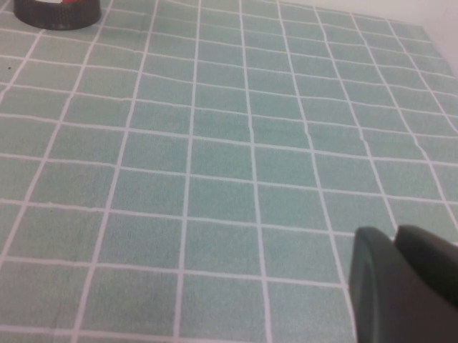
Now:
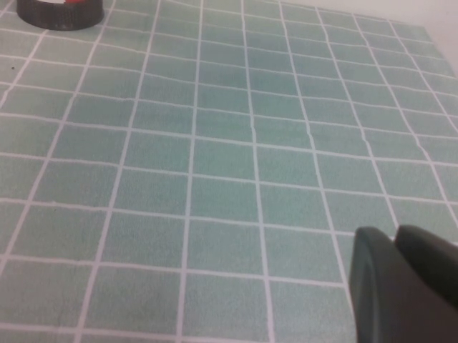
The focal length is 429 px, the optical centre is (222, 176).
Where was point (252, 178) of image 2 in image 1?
[250, 178]
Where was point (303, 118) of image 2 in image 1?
[301, 118]
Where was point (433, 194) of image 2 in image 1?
[431, 194]
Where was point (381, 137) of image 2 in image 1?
[379, 137]
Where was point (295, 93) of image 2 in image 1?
[293, 93]
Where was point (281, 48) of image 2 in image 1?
[279, 47]
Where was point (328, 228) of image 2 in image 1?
[326, 228]
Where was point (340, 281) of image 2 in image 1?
[339, 281]
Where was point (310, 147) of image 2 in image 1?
[308, 147]
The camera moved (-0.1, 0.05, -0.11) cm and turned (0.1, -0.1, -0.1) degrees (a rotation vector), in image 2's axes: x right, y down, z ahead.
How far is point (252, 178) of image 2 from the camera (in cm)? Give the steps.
Same point in image 1: (250, 178)
Lens distortion: small
Without the rotation = (250, 178) rotated by (-0.1, 0.1, 0.1) degrees = (251, 179)
Parallax in x = 251 - 252 = -1 px, too small to triangulate
Estimated depth ≈ 29.7 cm
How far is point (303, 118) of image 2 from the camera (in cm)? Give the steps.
Same point in image 1: (301, 118)
Lens distortion: small
Without the rotation = (301, 118) rotated by (-0.1, 0.1, 0.1) degrees = (302, 119)
Parallax in x = 302 - 303 = -1 px, too small to triangulate
Estimated depth ≈ 36.3 cm
